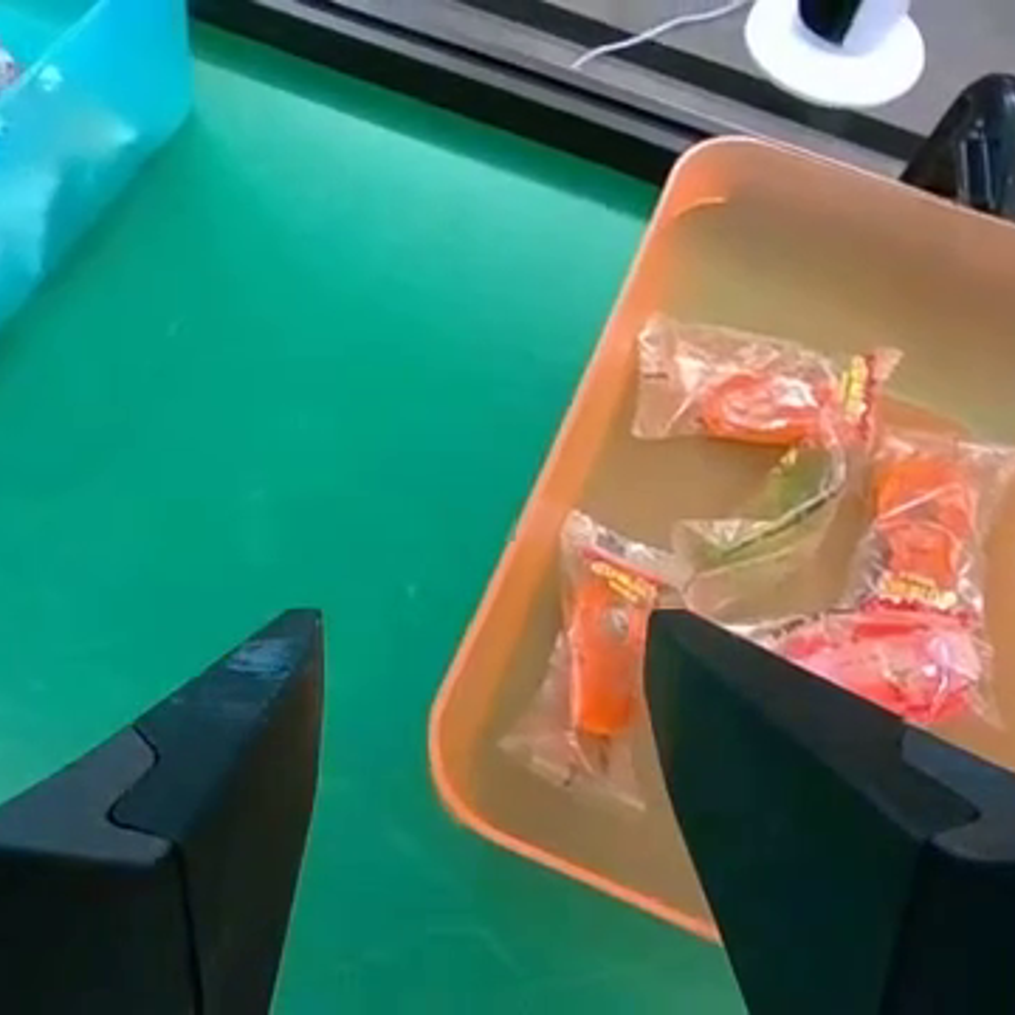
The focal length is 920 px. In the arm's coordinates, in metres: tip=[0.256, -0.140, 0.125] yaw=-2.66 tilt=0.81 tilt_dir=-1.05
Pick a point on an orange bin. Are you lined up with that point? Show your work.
Orange bin: at (804, 252)
Spot straight below the gripper: (483, 812)
Error right in the picture ≈ 0.092 m
Error up in the picture ≈ 0.144 m
Picture right, in the arm's axes = (cos(yaw), sin(yaw)) = (cos(-2.66), sin(-2.66)) = (-0.886, -0.463)
Picture up, in the arm's axes = (-sin(yaw), cos(yaw)) = (0.463, -0.886)
Move = error right * picture right + error up * picture up = 0.092 * (-0.886, -0.463) + 0.144 * (0.463, -0.886) = (-0.015, -0.170) m
Goal = tip + move = (0.256, -0.140) + (-0.015, -0.170) = (0.241, -0.310) m
Distance to move = sqrt((-0.015)^2 + (-0.170)^2) = 0.171 m
Lined up (within 0.02 m)? 0.171 >= 0.02, so no
